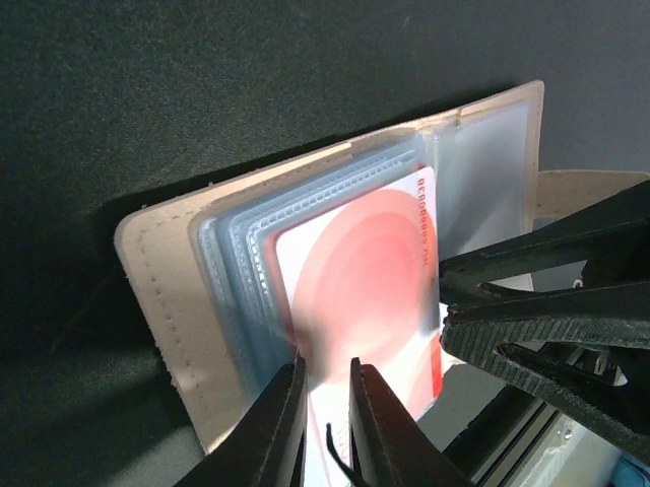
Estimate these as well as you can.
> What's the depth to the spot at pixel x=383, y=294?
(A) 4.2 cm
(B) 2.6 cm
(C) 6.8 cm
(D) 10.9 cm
(D) 10.9 cm
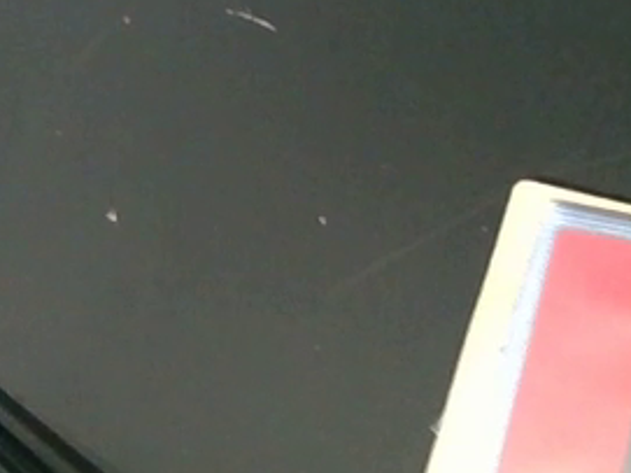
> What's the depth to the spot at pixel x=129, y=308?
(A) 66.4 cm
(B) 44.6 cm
(B) 44.6 cm
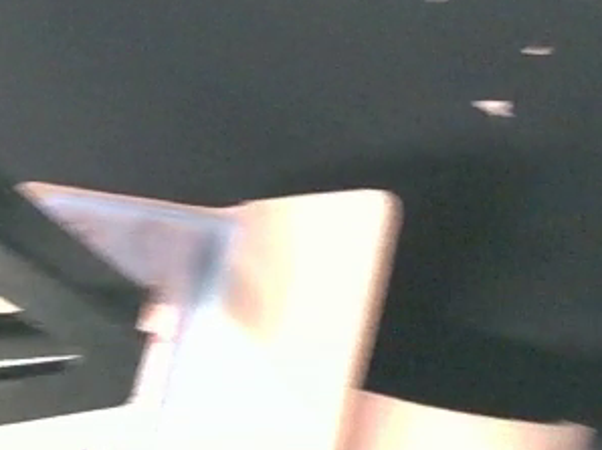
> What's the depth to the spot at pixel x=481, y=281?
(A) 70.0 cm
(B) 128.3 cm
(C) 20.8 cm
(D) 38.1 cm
(C) 20.8 cm
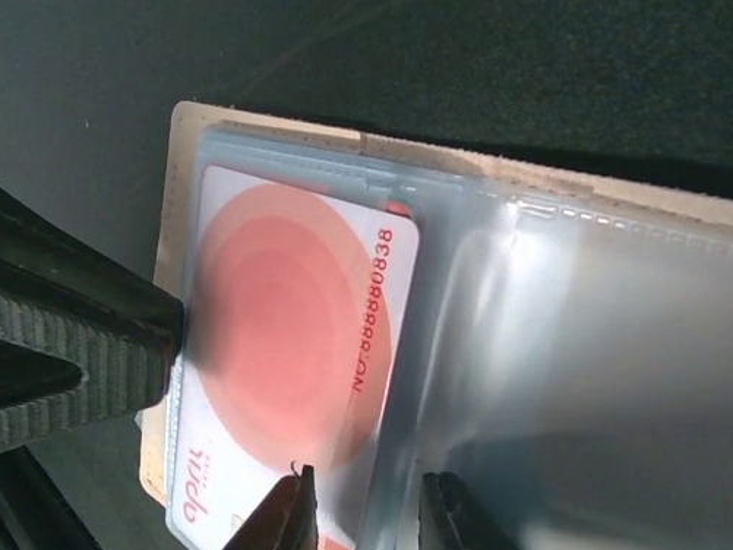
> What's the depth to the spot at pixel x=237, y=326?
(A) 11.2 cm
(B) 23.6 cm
(A) 11.2 cm
